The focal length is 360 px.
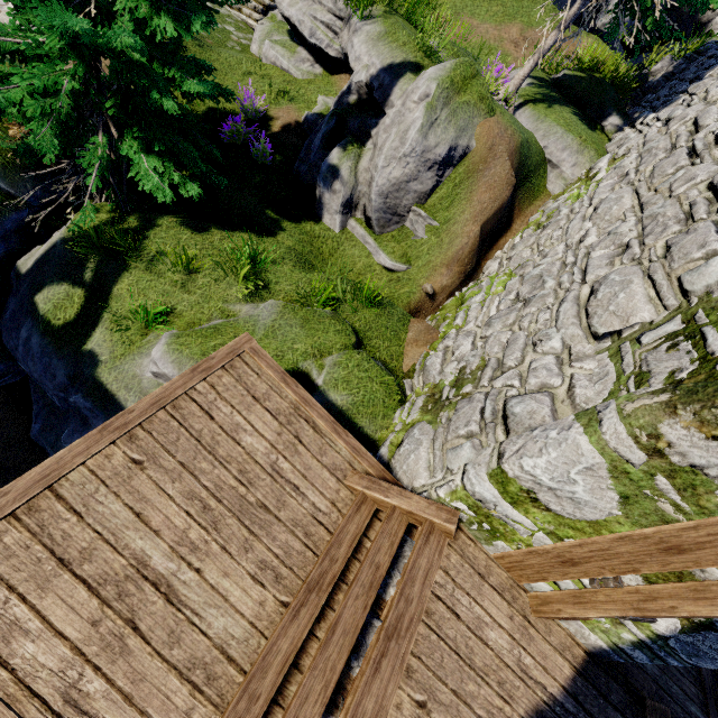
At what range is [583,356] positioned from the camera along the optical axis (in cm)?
370

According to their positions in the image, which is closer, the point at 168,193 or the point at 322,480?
the point at 322,480

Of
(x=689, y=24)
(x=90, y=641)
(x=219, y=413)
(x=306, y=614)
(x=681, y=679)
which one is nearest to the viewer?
(x=90, y=641)

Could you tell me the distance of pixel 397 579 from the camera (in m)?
3.42

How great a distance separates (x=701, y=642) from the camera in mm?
2822

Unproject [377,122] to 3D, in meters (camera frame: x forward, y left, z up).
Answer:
(7.02, -0.36, 4.61)

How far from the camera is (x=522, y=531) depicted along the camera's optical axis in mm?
3150

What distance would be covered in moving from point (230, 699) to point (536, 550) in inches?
103

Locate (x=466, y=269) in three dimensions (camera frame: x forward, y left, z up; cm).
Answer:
(720, -215, 179)

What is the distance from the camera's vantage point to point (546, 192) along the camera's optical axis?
824cm

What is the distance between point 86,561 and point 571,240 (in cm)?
699

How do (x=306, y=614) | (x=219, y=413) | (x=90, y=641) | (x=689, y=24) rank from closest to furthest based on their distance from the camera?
(x=90, y=641) → (x=306, y=614) → (x=219, y=413) → (x=689, y=24)

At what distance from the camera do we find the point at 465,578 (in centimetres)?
322

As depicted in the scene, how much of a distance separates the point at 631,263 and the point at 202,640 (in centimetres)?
530

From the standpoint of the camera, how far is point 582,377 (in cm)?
340

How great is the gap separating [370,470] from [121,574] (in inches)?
89.6

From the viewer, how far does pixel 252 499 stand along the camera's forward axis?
3.13 metres

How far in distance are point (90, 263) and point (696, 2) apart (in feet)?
43.9

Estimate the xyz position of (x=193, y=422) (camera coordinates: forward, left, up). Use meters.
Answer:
(3.20, 1.47, -0.56)

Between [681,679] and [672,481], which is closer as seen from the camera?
[672,481]

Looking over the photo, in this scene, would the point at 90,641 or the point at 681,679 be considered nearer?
the point at 90,641

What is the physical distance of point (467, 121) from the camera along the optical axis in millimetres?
6430

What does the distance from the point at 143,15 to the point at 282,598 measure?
21.9 feet
